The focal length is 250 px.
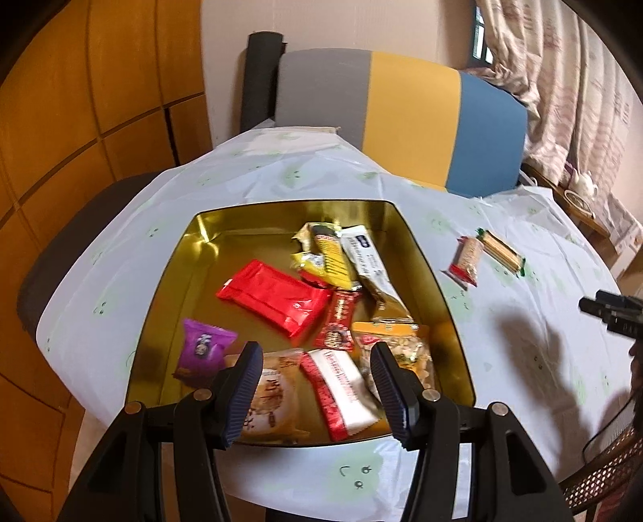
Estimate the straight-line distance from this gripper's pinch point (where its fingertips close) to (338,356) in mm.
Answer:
79

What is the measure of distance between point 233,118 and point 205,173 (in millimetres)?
931

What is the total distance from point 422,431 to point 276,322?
7.34 inches

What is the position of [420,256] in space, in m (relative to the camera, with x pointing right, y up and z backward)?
(0.111, 0.025, -0.243)

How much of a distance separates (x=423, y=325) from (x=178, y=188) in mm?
528

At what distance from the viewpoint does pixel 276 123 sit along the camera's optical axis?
86.8 cm

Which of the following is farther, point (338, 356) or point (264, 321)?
point (264, 321)

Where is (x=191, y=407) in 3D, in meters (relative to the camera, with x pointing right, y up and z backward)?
(-0.040, -0.041, -0.065)

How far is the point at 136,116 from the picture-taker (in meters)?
0.606

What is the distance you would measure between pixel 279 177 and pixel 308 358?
367 mm

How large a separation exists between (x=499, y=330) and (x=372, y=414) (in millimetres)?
200

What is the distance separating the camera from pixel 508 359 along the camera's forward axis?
21.2 centimetres

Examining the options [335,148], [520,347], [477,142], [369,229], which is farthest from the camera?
[477,142]

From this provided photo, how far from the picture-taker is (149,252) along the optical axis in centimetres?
32.1

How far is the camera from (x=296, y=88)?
0.773m

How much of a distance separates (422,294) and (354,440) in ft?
0.527

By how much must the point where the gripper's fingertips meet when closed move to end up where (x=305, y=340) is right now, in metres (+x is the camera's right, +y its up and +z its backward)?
(-0.010, -0.024, -0.103)

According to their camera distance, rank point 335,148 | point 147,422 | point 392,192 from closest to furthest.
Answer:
1. point 147,422
2. point 392,192
3. point 335,148

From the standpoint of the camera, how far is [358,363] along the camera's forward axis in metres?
0.199

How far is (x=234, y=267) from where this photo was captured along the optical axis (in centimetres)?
29.9

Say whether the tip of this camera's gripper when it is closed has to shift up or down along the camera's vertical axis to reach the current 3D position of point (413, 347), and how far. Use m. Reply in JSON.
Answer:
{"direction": "down", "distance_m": 0.025}

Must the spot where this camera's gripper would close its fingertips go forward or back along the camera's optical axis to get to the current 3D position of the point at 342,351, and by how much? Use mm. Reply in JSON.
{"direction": "forward", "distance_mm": 73}

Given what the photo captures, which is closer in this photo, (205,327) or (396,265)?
(205,327)

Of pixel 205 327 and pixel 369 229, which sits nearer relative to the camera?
pixel 205 327

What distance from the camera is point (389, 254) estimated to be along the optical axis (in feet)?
1.027

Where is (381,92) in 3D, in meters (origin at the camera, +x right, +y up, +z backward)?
(0.255, 0.725, -0.722)

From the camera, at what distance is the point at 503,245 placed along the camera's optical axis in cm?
32.5
